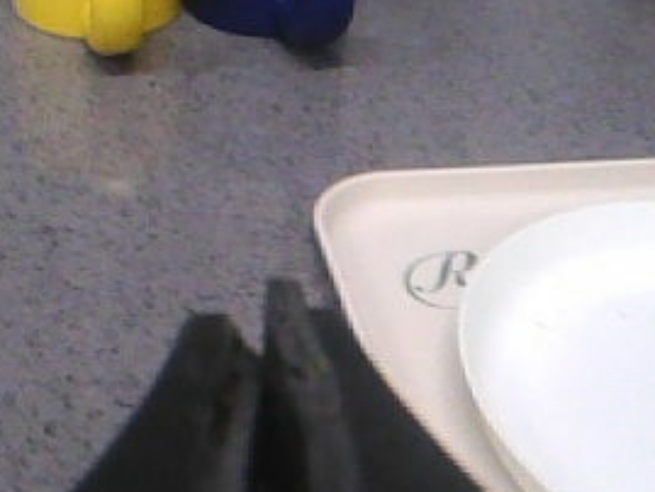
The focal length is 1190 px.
camera to point (364, 103) longer than camera to point (286, 427)?
=> Yes.
Kindly provide the distance between point (317, 237) and point (532, 86). I need it in inches. No need to be exact. Tell me briefly.
=> Straight-line distance, point (317, 237) to point (532, 86): 7 inches.
Find the distance between point (366, 198) and the camera. I need it in inches. No need to be exact. Use a full sentence.
=> Seen from the camera, point (366, 198) lies at a depth of 18 inches.
Quick one: depth of point (532, 86) in inches? No need to be exact. Use a full sentence.
=> Relative to the camera, point (532, 86) sits at a depth of 22 inches.
